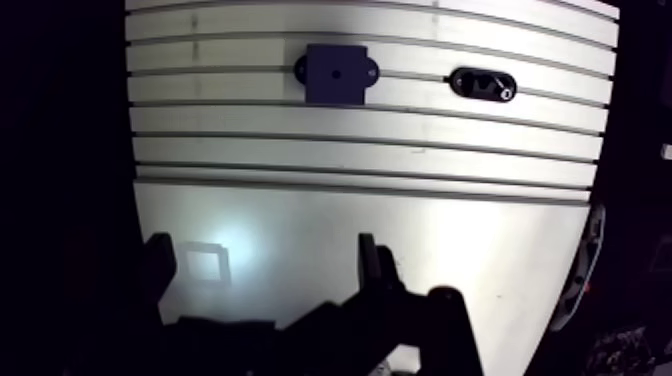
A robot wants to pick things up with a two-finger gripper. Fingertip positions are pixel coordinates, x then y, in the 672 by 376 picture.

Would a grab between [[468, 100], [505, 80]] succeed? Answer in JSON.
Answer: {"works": false, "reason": "slips"}

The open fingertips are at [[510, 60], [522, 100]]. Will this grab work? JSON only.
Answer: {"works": false, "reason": "slips"}

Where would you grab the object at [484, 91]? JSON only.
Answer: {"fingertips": [[490, 111], [493, 67]]}

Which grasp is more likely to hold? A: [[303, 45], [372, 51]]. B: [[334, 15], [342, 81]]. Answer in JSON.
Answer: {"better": "A", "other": "finger_hits_object"}

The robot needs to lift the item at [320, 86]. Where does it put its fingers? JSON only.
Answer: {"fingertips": [[301, 71], [370, 74]]}

